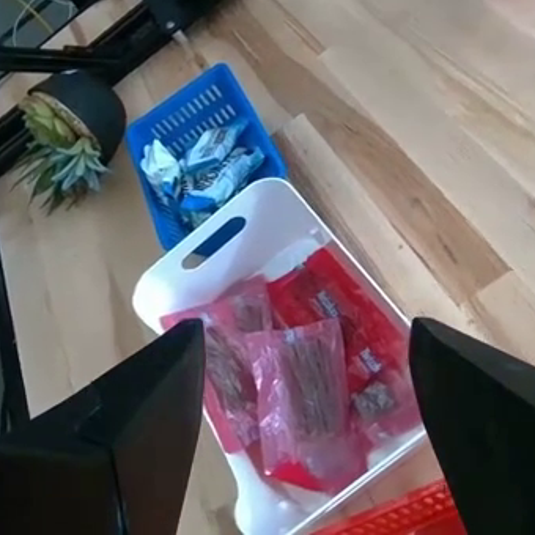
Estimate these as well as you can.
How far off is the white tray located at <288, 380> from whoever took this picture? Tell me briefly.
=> The depth of the white tray located at <288, 380> is 13 inches.
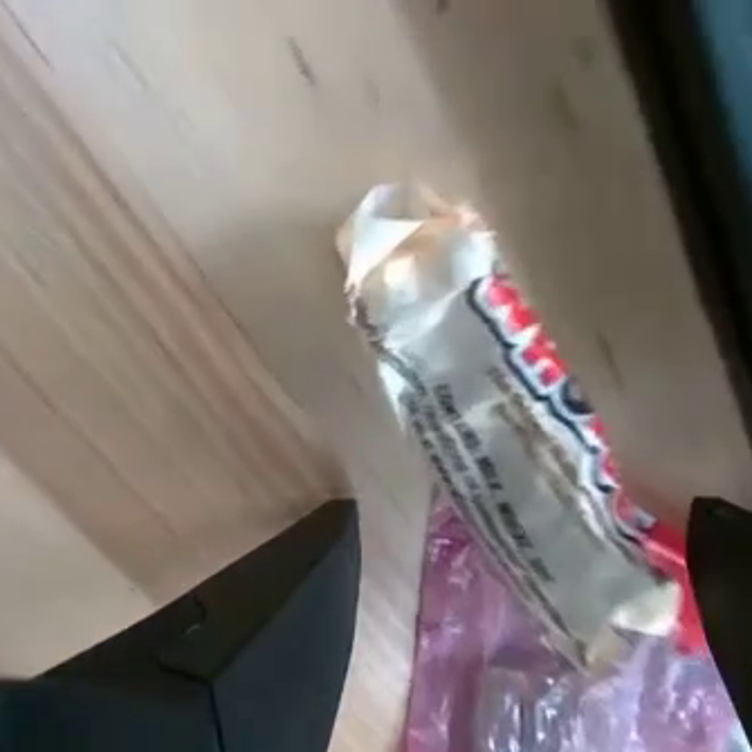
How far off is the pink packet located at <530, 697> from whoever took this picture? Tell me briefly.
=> The depth of the pink packet located at <530, 697> is 5 inches.
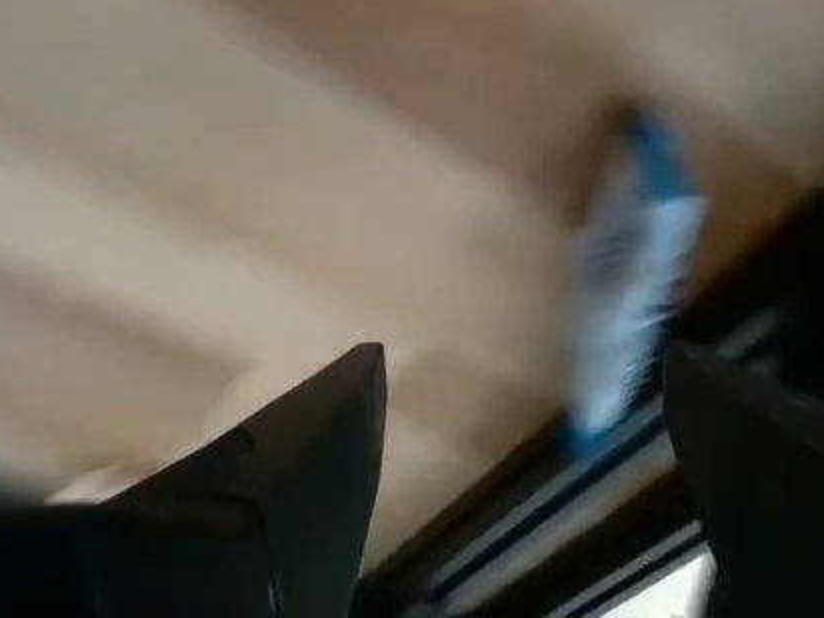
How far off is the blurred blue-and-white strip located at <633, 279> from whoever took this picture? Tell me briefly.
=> The depth of the blurred blue-and-white strip located at <633, 279> is 6 inches.
